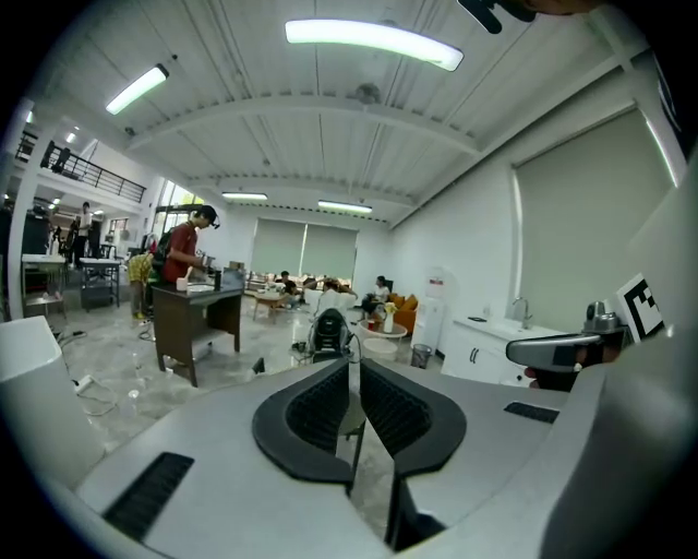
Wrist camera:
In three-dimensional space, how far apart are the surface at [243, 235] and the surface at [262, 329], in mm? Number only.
3049
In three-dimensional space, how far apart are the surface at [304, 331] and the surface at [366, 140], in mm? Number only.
2996
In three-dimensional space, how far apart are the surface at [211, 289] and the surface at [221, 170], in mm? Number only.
3074
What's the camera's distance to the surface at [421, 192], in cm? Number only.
292.9
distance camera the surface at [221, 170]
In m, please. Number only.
2.531
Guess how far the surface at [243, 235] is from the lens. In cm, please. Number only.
400.2
